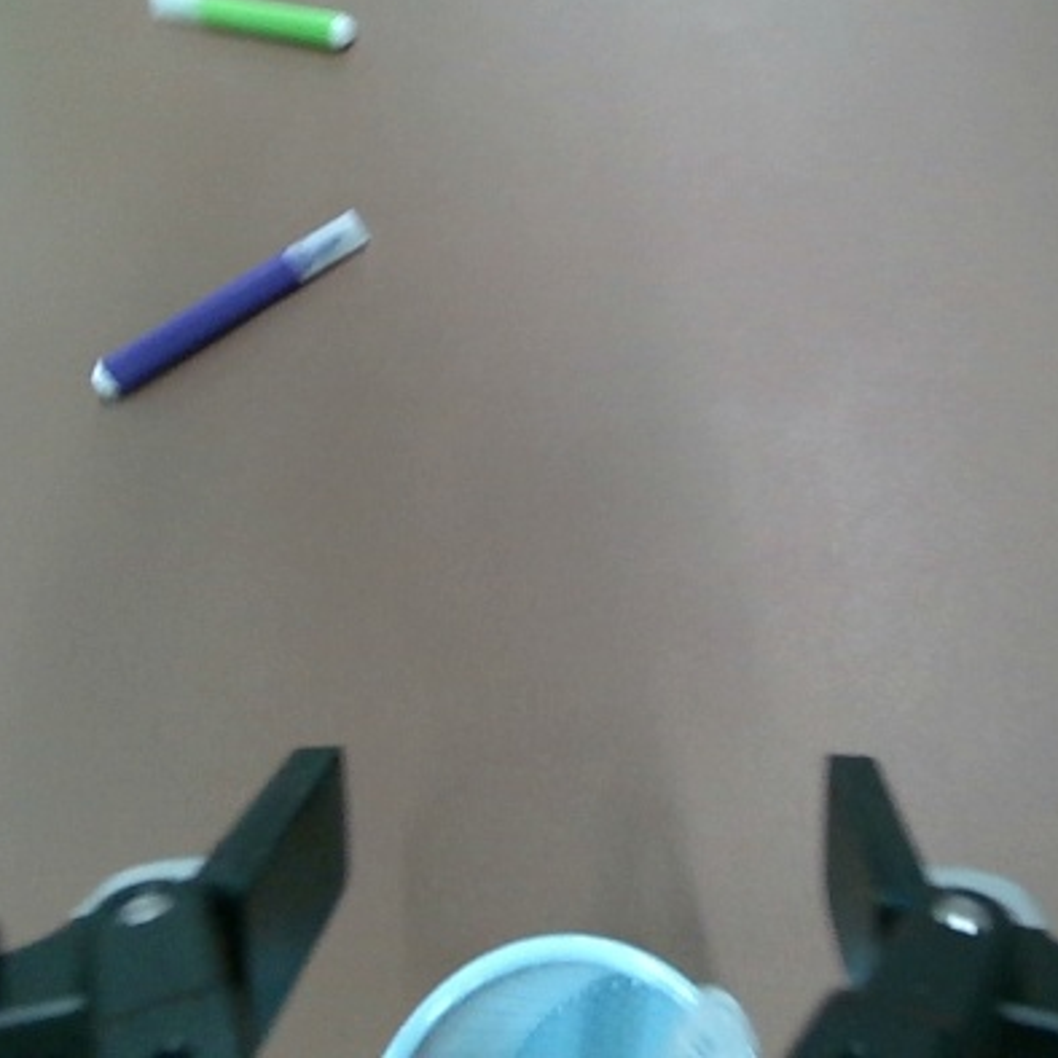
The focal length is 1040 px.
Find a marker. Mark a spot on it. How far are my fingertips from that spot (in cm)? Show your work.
Where the fingertips would meet: pixel (593, 796), depth: about 16.4 cm
Marker: pixel (132, 366), depth: about 44.1 cm
Ahead = object depth - fingertip depth = 44.1 - 16.4 = 27.7 cm
Right of the fingertips: about -21.5 cm
Down from the fingertips: about -8.2 cm
Total distance = sqrt(ahead^2 + right^2 + down^2) = sqrt(27.7^2 + (-21.5)^2 + (-8.2)^2) = 36.0 cm
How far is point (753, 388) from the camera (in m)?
0.406
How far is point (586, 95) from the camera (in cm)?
50.5
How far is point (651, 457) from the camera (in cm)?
39.6
